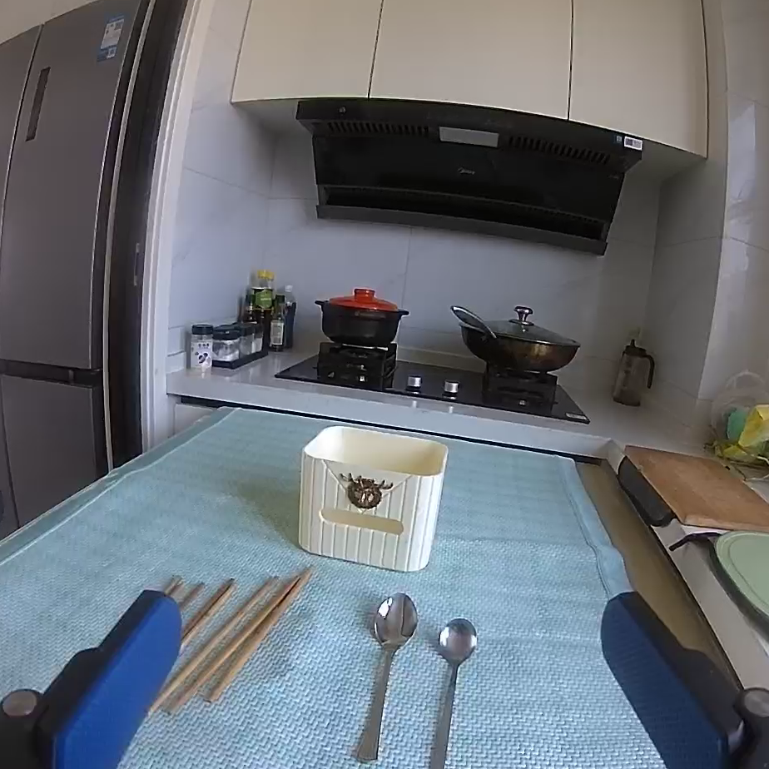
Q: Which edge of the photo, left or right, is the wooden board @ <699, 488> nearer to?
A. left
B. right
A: B. right
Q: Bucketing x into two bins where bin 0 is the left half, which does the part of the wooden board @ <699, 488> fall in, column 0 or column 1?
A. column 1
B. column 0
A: A. column 1
